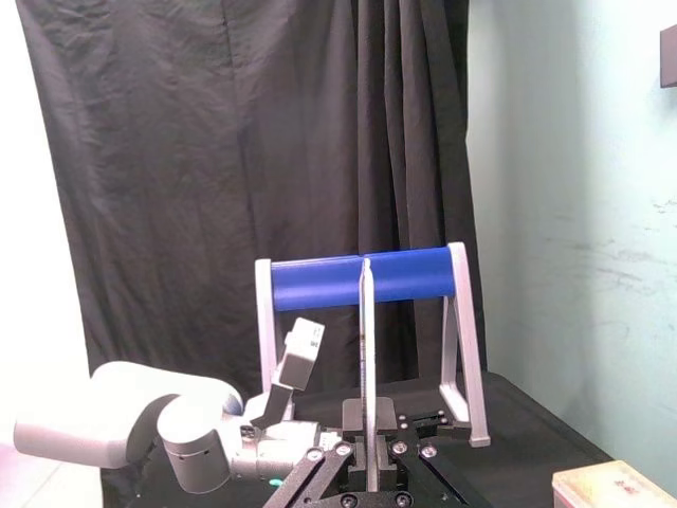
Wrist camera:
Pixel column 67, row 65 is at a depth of 133 cm.
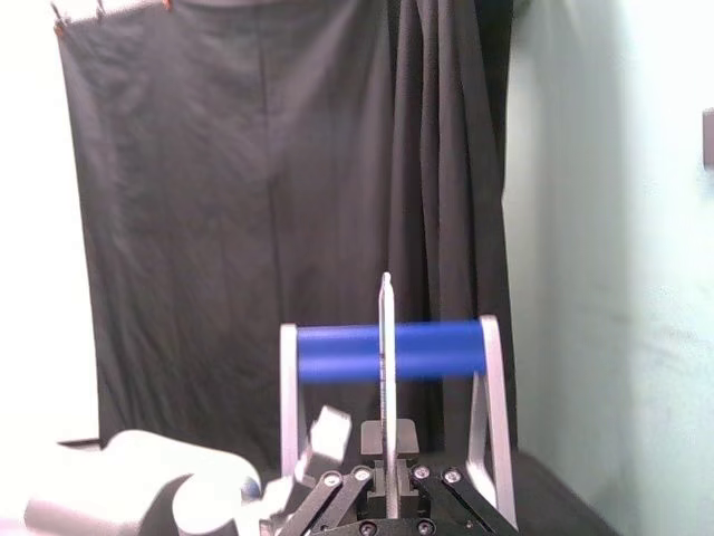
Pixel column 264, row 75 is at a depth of 129 cm.
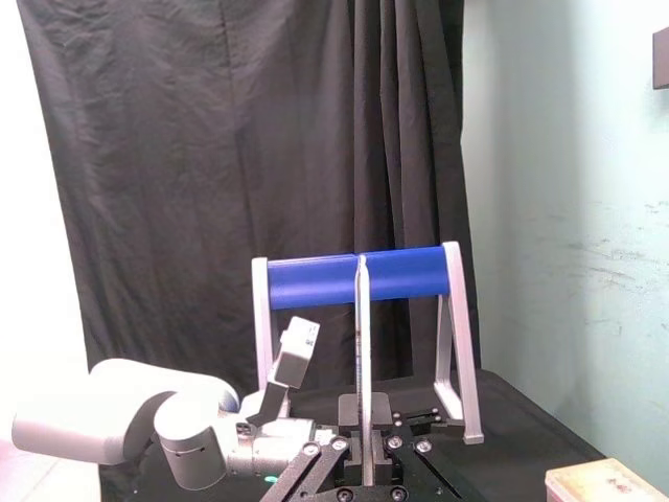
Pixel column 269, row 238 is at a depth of 129 cm.
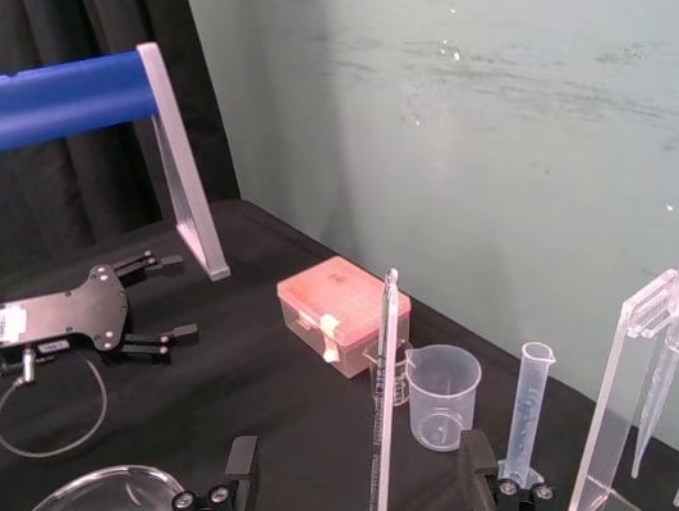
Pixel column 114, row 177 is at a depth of 106 cm.
